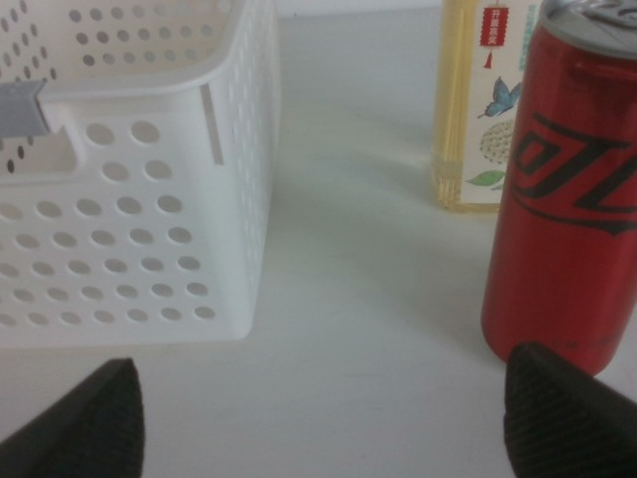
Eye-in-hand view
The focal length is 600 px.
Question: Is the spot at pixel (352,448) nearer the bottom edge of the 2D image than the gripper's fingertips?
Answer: yes

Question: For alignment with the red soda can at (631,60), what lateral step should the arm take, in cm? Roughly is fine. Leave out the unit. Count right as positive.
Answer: 8

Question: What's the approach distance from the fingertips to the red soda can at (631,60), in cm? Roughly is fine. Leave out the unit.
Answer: 7

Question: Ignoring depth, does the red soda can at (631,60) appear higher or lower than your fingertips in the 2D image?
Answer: higher

